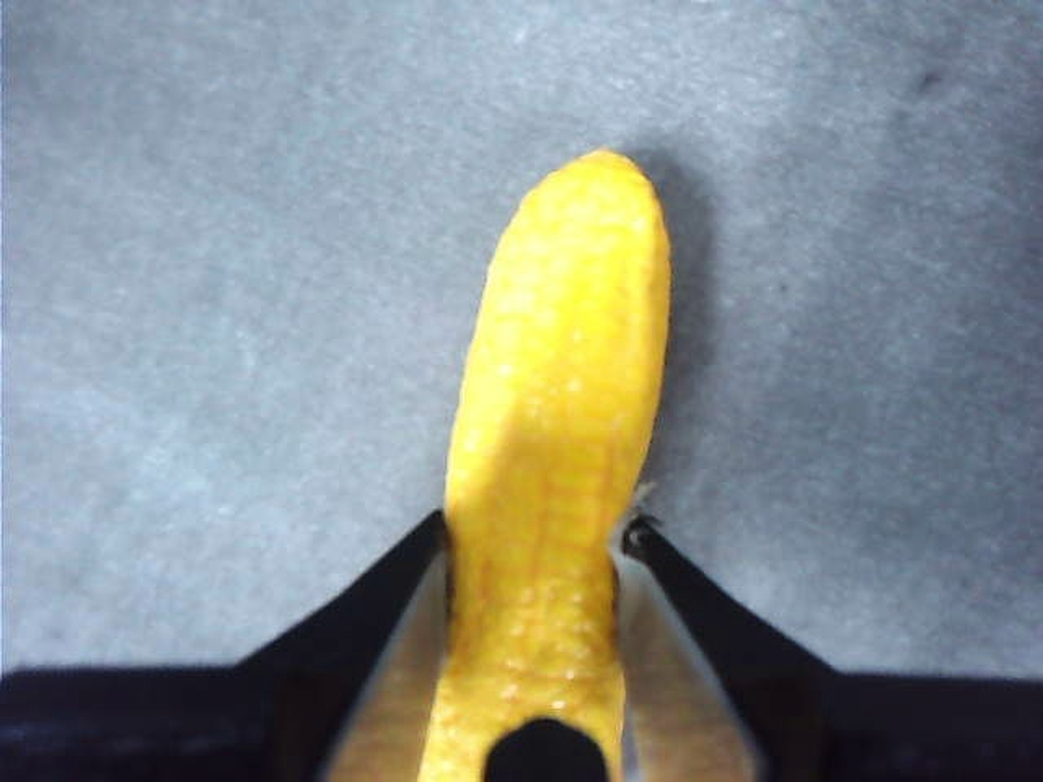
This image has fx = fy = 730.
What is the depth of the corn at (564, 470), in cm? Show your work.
True span ≈ 3.2 cm
Opposite edges: (448, 459), (636, 478)
Apparent span = sqrt((636 - 448)^2 + (478 - 459)^2) = 189 px
Distance = focal length * true span / apparent span = 730 * 3.2 / 189 = 12.4 cm
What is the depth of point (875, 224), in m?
0.14
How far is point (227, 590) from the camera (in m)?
0.17
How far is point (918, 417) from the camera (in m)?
0.14
